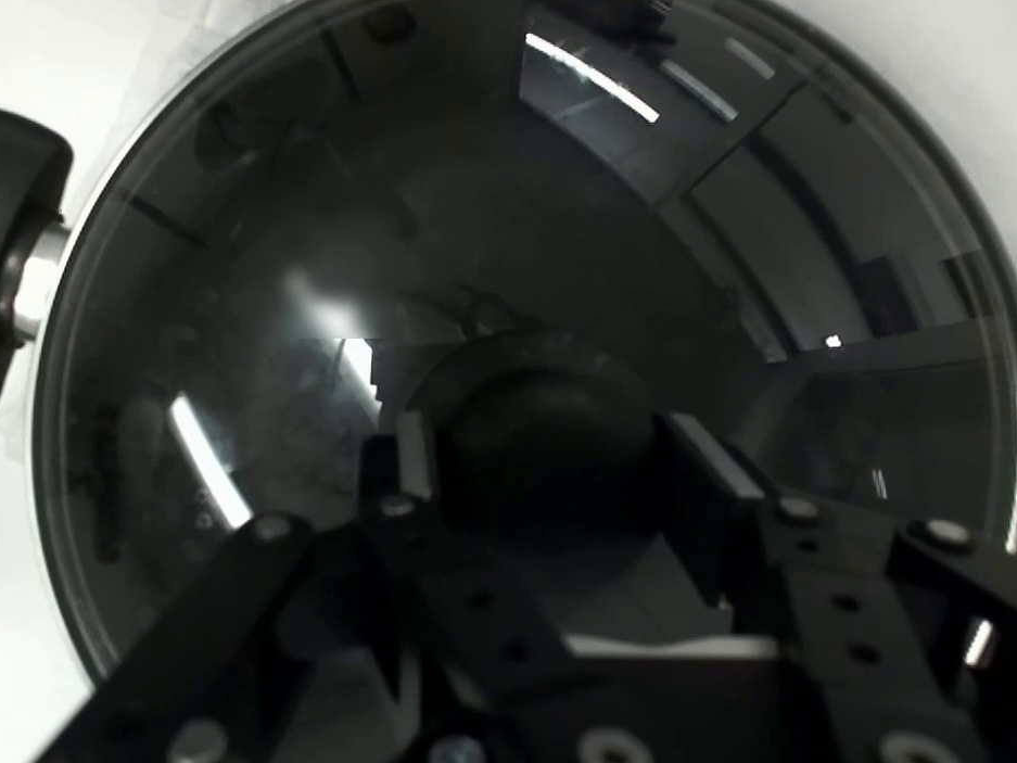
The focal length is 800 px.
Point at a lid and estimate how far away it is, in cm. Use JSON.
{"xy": [478, 183], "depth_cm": 20.8}
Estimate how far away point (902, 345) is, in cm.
20.2
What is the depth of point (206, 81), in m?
0.20
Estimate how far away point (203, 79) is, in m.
0.20
